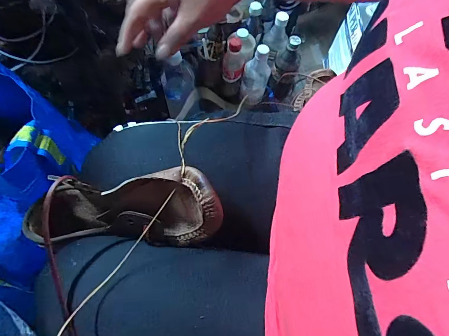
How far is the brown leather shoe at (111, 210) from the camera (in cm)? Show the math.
Edges: (26, 214), (224, 214)
Physical span parallel to the image plane: about 19.3 cm
Apparent span = 224 - 26 = 198 px
Focal length: about 300 px
Distance from the camera = focal length * physical span / apparent span = 300 * 19.3 / 198 = 29.2 cm
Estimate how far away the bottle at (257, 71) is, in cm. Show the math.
Edges: (264, 44), (249, 105)
Physical span parallel to the image plane: about 16.3 cm
Apparent span = sqrt((264 - 249)^2 + (105 - 44)^2) = 63 px
Distance from the camera = focal length * physical span / apparent span = 300 * 16.3 / 63 = 77.6 cm
